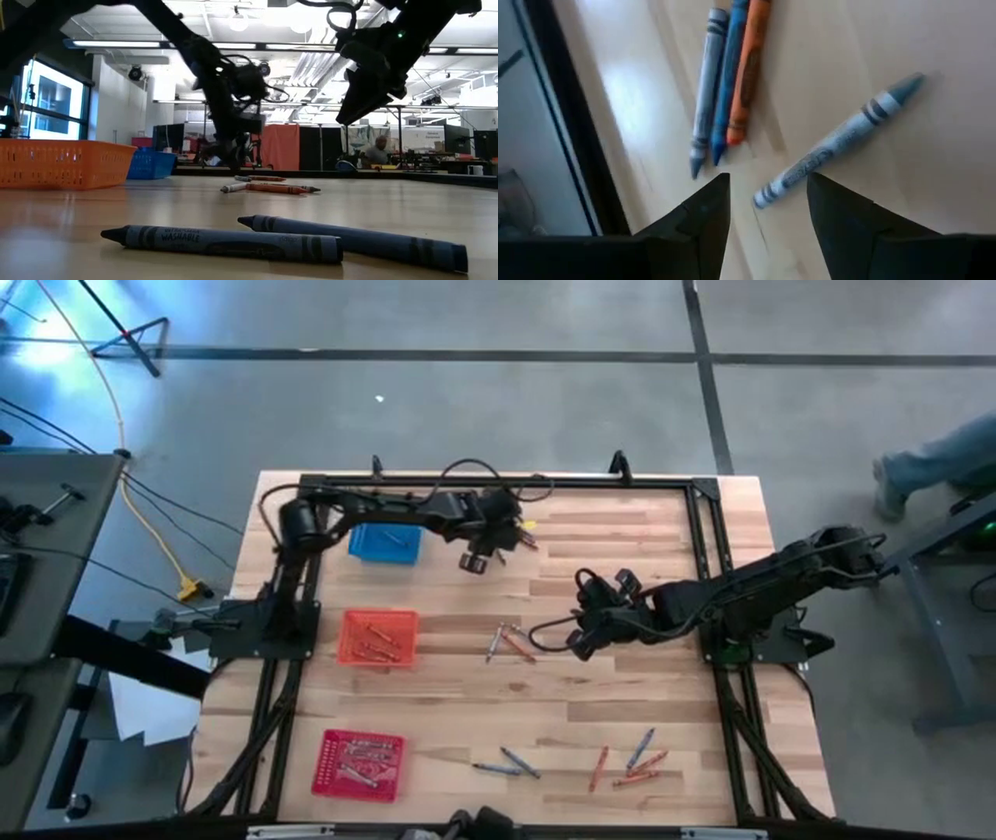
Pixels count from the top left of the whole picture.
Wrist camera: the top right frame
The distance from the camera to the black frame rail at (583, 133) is 0.187 meters.
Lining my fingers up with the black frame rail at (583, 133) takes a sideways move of 0.134 meters to the left.
